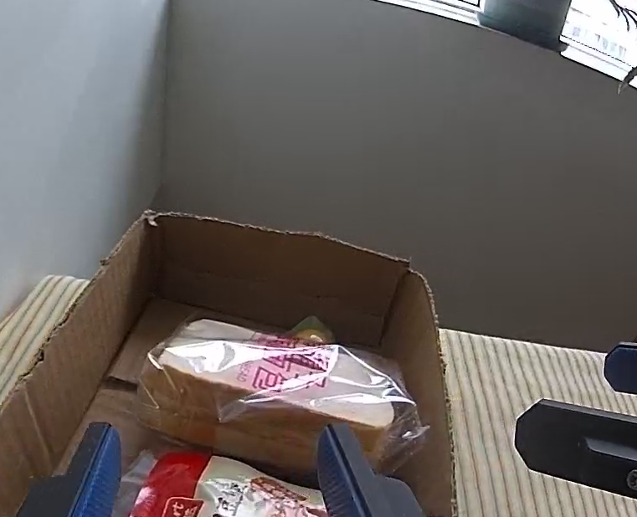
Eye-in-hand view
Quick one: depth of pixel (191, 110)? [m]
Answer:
0.678 m
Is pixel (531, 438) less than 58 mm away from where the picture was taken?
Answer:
Nope
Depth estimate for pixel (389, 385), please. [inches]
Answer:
8.5 in
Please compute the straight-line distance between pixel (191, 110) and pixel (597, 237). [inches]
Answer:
27.2 in
